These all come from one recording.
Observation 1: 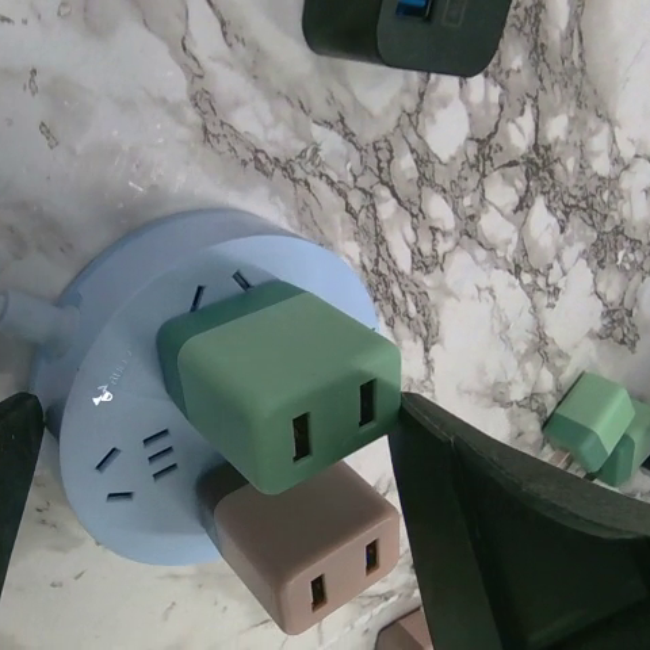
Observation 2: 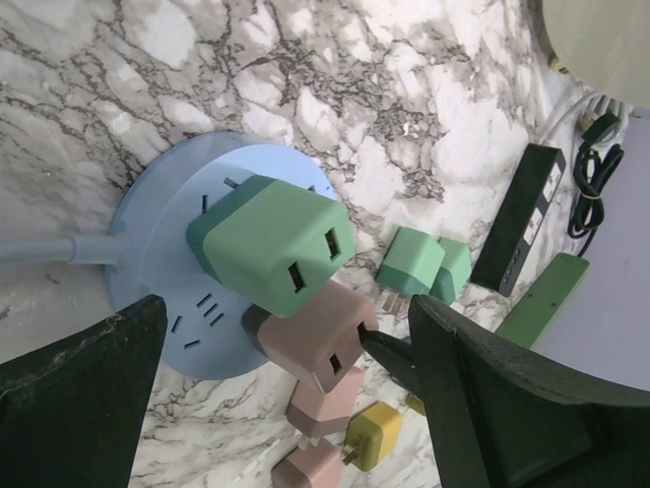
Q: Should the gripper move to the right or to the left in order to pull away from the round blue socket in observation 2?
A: right
